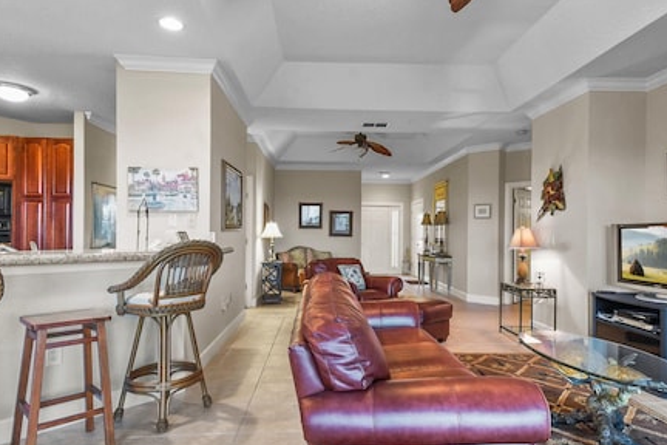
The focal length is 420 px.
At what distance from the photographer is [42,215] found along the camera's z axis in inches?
194

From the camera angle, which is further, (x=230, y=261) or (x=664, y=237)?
(x=230, y=261)

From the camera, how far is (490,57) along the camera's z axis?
4480 mm

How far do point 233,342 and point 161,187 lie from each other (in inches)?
69.9

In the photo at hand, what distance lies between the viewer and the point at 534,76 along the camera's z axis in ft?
13.6

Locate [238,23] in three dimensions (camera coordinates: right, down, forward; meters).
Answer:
(-0.72, -1.51, 3.22)

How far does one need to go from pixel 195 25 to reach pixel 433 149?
18.4 ft

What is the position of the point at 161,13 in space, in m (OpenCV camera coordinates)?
(-1.12, -1.36, 2.76)

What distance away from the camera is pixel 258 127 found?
5.74 meters

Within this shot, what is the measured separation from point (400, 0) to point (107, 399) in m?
3.42

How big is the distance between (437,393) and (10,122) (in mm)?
5821

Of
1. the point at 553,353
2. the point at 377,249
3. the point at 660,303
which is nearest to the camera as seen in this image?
the point at 553,353

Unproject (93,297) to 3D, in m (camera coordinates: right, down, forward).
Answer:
(-1.48, 0.46, 2.60)

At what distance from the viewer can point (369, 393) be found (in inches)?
57.9

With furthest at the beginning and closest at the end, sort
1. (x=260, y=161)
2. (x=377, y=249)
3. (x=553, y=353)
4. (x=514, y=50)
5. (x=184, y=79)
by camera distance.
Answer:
1. (x=377, y=249)
2. (x=260, y=161)
3. (x=514, y=50)
4. (x=184, y=79)
5. (x=553, y=353)

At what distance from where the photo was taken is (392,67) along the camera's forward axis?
466cm

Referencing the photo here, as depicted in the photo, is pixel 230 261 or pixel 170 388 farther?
pixel 230 261

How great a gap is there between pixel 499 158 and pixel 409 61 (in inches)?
117

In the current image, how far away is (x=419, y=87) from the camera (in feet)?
15.5

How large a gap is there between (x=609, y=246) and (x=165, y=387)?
3.94 metres

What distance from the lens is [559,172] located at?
4377 millimetres

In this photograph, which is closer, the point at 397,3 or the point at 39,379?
the point at 39,379

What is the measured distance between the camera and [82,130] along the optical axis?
470 cm
